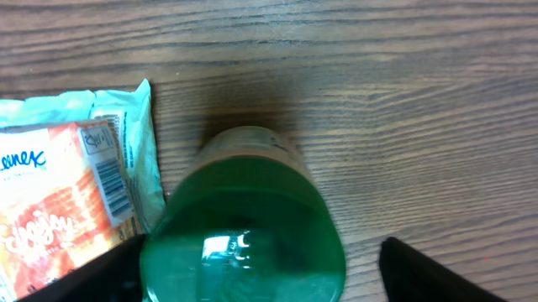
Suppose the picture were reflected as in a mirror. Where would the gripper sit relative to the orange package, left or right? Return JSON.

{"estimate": "left"}

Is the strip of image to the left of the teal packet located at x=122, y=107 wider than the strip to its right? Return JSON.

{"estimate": "no"}

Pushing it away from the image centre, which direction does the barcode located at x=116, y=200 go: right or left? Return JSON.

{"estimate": "left"}

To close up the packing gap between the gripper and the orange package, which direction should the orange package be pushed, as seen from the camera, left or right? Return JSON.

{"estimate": "right"}

